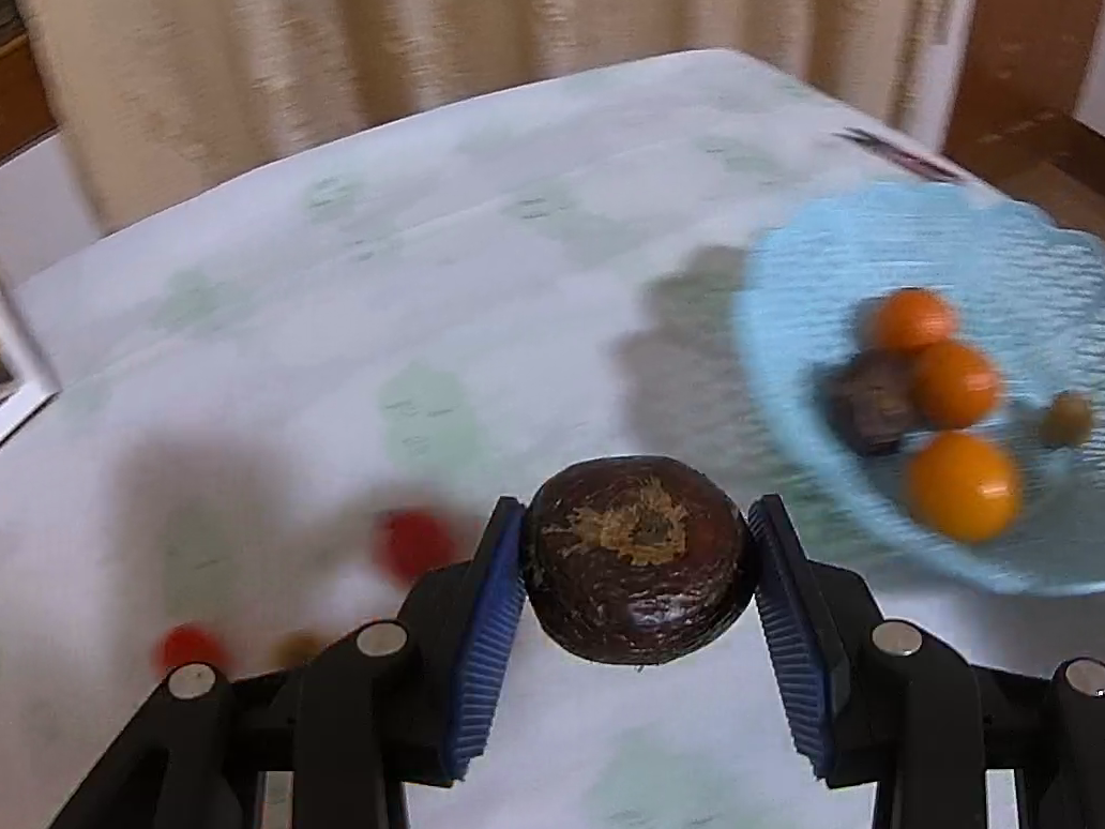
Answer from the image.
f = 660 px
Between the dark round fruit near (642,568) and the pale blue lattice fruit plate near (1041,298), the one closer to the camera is the dark round fruit.
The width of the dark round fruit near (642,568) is 3.8 centimetres.
